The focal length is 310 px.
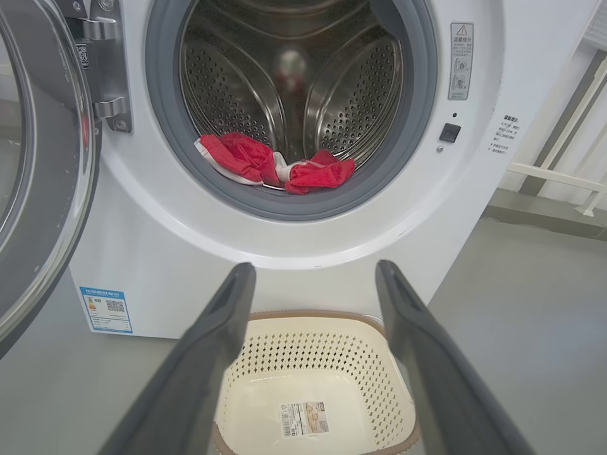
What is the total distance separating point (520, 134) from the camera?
1.188 ft

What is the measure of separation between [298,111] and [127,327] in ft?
1.735

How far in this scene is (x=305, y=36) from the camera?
0.558 meters

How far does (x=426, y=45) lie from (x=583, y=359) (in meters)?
0.848

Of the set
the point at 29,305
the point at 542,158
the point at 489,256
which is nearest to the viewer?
the point at 29,305

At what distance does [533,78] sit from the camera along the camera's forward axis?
32.5cm

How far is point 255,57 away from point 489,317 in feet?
2.707

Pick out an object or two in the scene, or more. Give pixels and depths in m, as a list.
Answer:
- perforated steel drum [289,76]: 0.617 m

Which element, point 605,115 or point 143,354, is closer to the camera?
point 143,354

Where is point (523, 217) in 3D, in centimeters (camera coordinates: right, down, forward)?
(90.2, -4.2, 122.2)

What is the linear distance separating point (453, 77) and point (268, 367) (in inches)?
20.75

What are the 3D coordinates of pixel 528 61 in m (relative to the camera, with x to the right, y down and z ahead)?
(0.244, -0.180, 0.315)

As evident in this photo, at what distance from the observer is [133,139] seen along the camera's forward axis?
1.209 ft

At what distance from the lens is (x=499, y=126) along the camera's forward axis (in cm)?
35.5

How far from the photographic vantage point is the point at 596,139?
3.762 feet

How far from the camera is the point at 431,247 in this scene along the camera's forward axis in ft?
1.509

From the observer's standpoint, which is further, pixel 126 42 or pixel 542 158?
pixel 542 158

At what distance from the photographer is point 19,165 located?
0.230 metres
